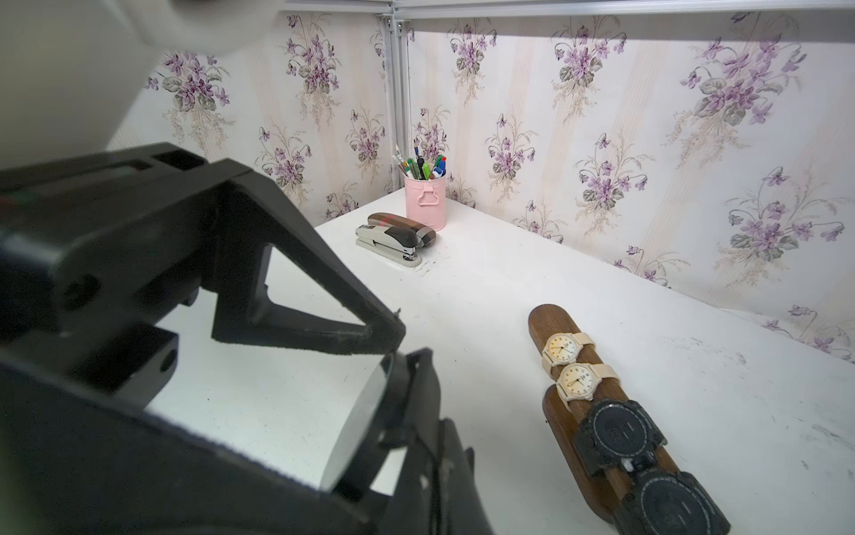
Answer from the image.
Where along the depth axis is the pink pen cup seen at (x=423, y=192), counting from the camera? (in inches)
Roughly 24.0 inches from the viewpoint.
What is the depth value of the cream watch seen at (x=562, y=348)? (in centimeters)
Roughly 32.2 centimeters from the viewpoint.
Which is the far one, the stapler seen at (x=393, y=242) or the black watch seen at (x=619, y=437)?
I'd go with the stapler.
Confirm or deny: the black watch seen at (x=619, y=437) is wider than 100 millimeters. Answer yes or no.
no
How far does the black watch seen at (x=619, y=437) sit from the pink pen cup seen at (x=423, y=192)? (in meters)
It comes to 0.482 meters.
